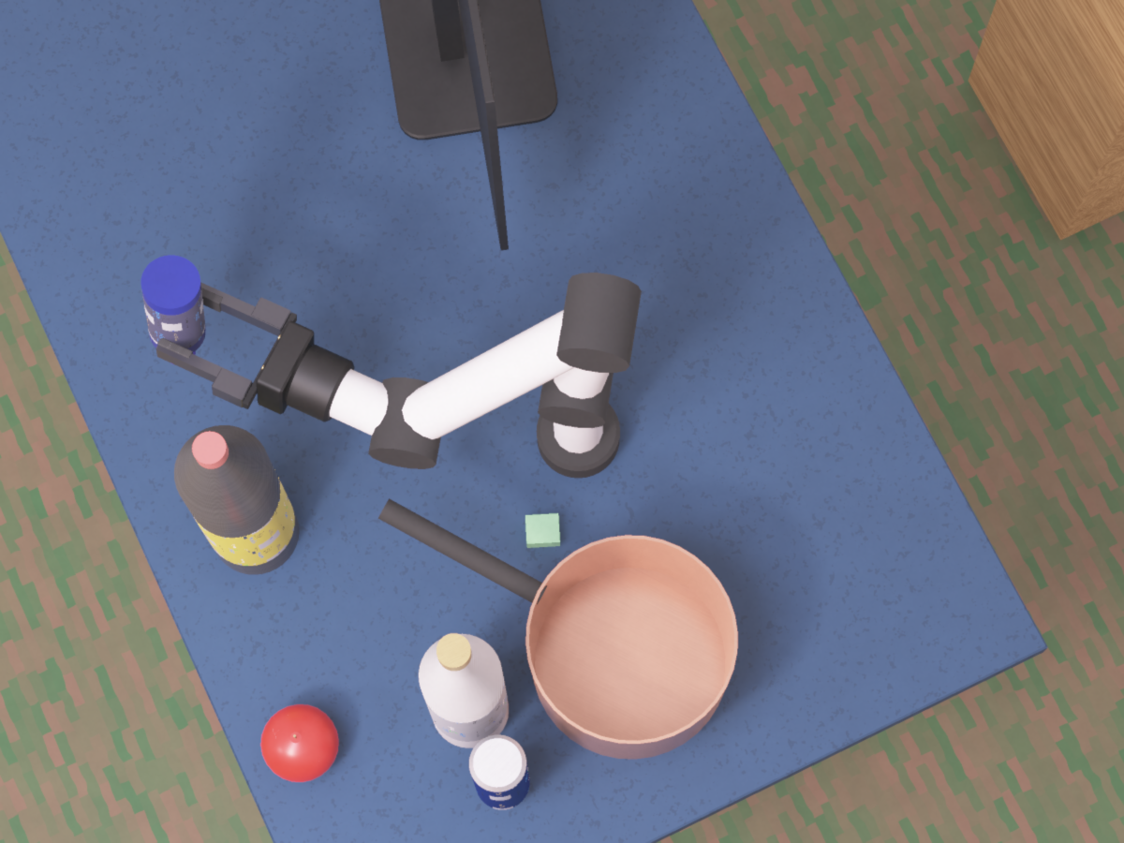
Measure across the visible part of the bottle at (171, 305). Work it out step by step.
Real size ≈ 5.2 cm
Opposite edges: (146, 309), (202, 302)
Apparent size = √((202 - 146)² + (309 - 302)²) = 56 px
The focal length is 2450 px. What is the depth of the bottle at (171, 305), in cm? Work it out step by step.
Depth = focal length · real size / apparent size = 2450 · 5.2 / 56 = 227.5 cm
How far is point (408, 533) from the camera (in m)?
2.324
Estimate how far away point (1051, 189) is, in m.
3.478
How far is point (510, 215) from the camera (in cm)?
255.6
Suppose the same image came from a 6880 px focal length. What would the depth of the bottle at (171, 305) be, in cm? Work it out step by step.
Depth = focal length · real size / apparent size = 6880 · 5.2 / 56 = 638.9 cm
